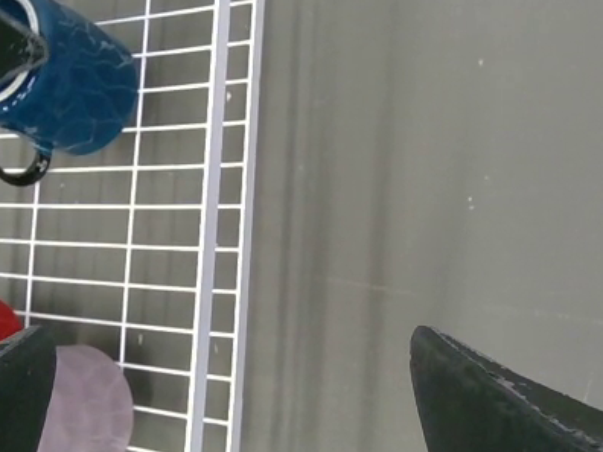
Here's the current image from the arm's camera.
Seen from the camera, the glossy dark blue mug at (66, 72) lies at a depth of 33.9 centimetres.
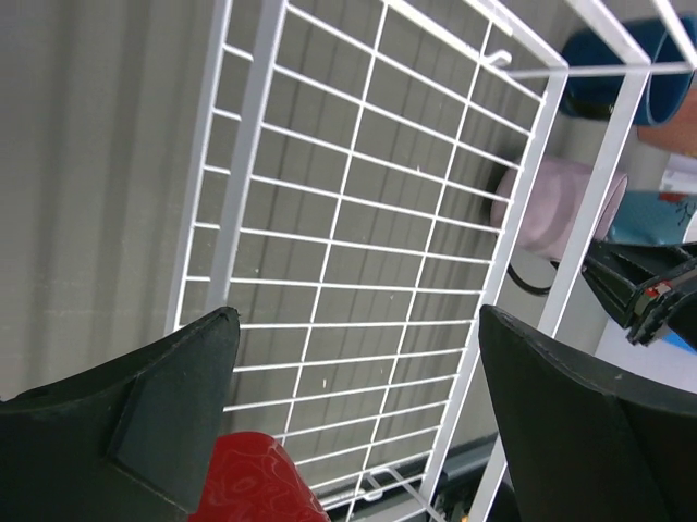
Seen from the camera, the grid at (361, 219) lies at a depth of 31.5 centimetres.
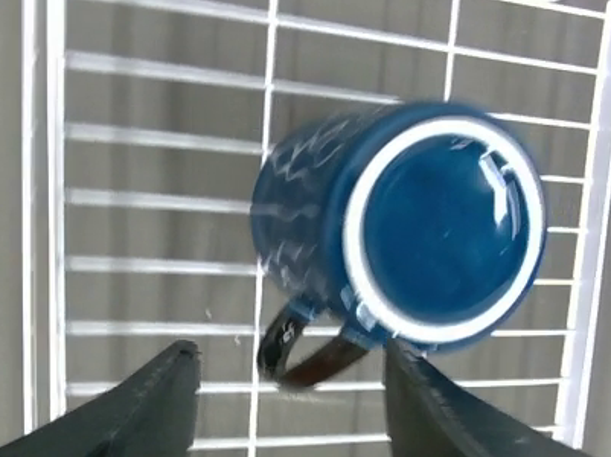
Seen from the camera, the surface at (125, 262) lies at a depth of 28.4 centimetres.
